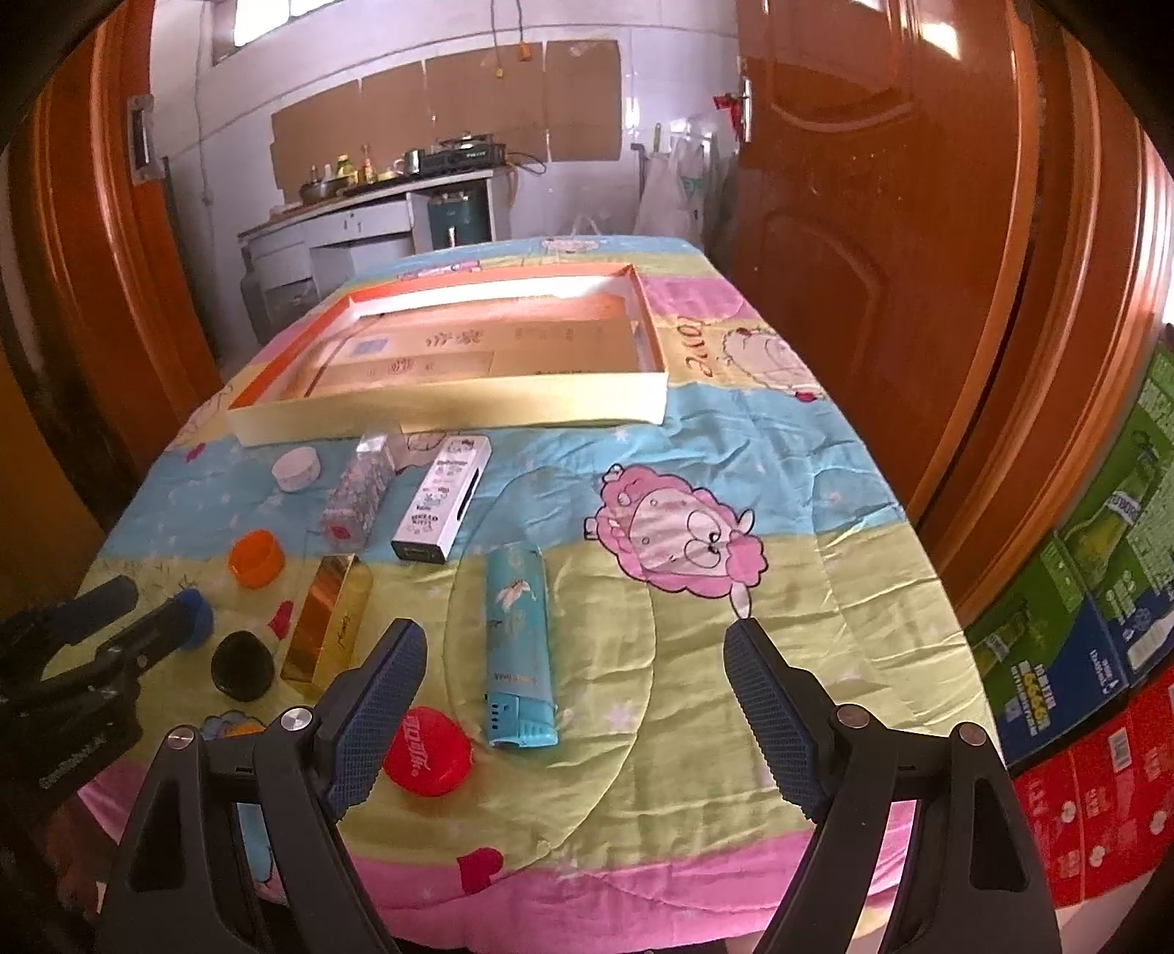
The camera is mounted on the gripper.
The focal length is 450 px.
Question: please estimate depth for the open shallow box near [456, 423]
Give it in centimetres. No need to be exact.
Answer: Approximately 26cm.

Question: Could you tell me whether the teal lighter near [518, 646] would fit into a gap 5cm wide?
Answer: yep

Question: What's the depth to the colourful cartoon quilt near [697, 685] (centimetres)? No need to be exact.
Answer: Close to 15cm.

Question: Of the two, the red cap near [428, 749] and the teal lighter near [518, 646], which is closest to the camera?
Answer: That would be the red cap.

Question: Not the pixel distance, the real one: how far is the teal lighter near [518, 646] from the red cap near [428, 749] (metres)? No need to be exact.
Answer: 0.05m or so.

